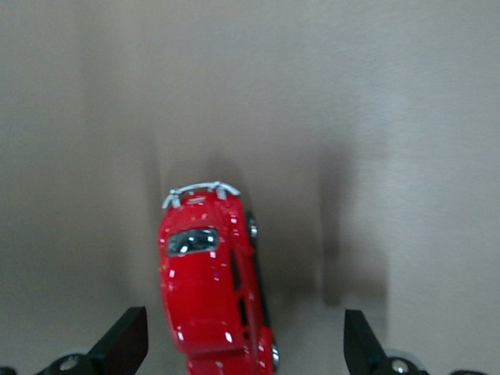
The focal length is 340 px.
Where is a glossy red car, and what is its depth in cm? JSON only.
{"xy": [212, 293], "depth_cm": 13.4}
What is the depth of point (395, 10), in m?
0.154
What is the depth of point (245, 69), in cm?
16.5
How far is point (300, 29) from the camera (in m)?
0.160
